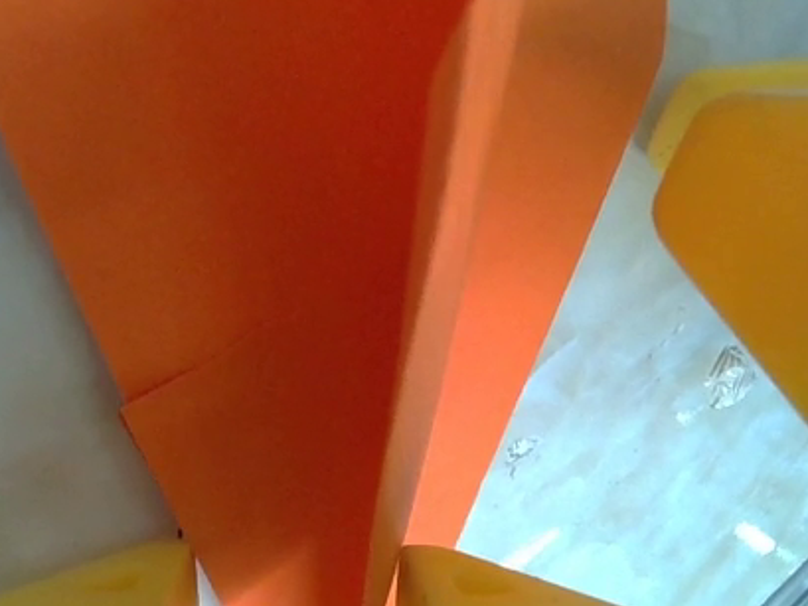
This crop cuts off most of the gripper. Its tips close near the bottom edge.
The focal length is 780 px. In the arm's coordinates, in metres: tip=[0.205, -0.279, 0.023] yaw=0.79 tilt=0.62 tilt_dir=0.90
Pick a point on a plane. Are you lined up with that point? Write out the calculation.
Plane: pixel (267, 172)
Going straight down, the gripper lands at: (286, 567)
Gap right in the picture ≈ -0.001 m
Gap up in the picture ≈ 0.050 m
Picture right, in the arm's axes = (cos(yaw), sin(yaw)) = (cos(0.79), sin(0.79)) = (0.704, 0.710)
Picture up, in the arm's axes = (-sin(yaw), cos(yaw)) = (-0.710, 0.704)
Move = gap right * picture right + gap up * picture up = -0.001 * (0.704, 0.710) + 0.050 * (-0.710, 0.704) = (-0.036, 0.034) m
Goal = tip + move = (0.205, -0.279) + (-0.036, 0.034) = (0.169, -0.245) m
Length of the move = sqrt((-0.036)^2 + 0.034^2) = 0.050 m
Lined up (within 0.02 m)? 0.050 >= 0.02, so no
